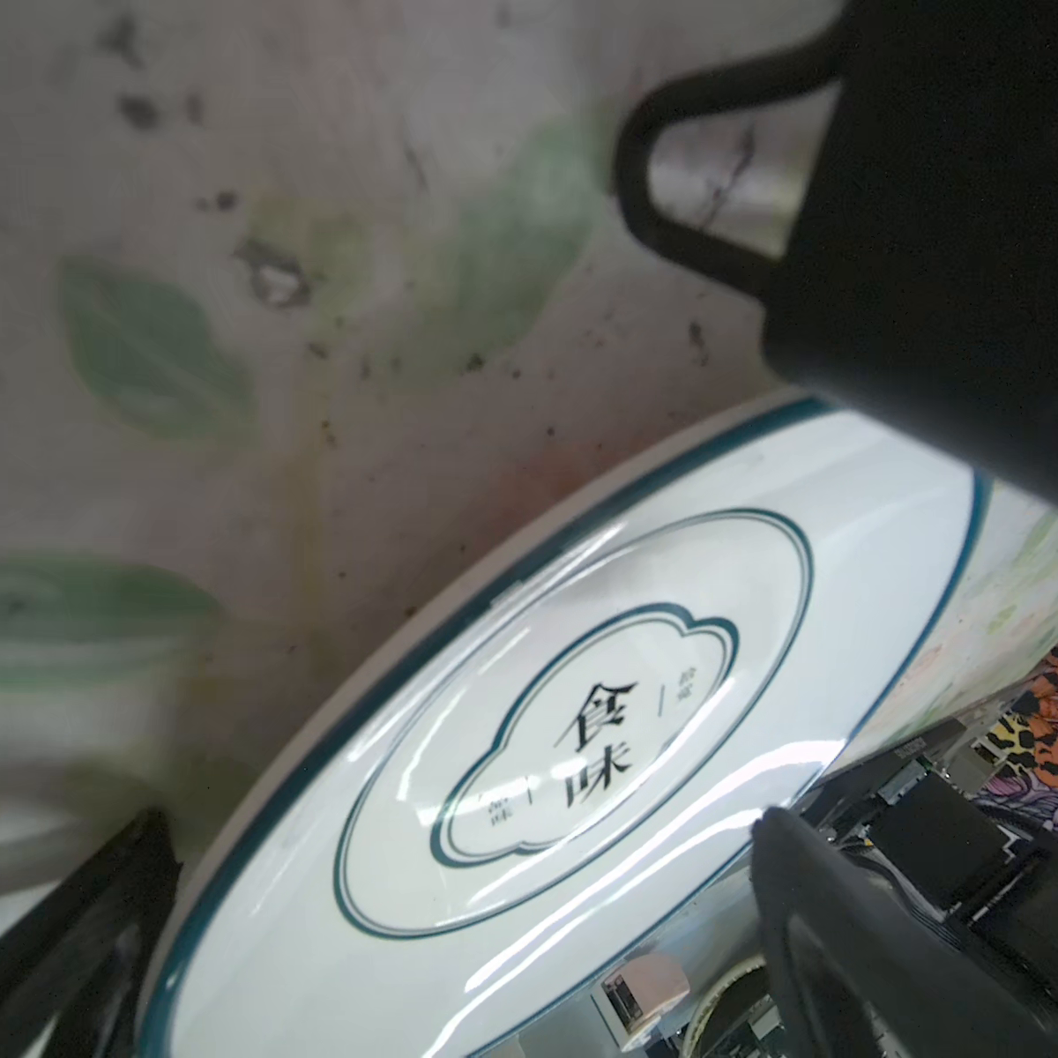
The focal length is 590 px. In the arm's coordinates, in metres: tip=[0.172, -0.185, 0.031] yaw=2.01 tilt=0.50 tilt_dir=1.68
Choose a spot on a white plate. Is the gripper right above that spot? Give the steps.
White plate: at (537, 773)
Spot straight below the gripper: (420, 766)
Offset right in the image ≈ 0.028 m
Offset up in the image ≈ -0.024 m
Image right, in the arm's axes = (cos(yaw), sin(yaw)) = (cos(2.01), sin(2.01)) = (-0.425, 0.905)
Image up, in the arm's axes = (-sin(yaw), cos(yaw)) = (-0.905, -0.425)
Move = offset right × image right + offset up × image up = 0.028 × (-0.425, 0.905) + (-0.024) × (-0.905, -0.425) = (0.010, 0.036) m
Target = tip + move = (0.172, -0.185) + (0.010, 0.036) = (0.182, -0.149) m
Distance to move = √(0.010² + 0.036²) = 0.037 m
Lined up (within 0.02 m)? 0.037 ≥ 0.02, so no
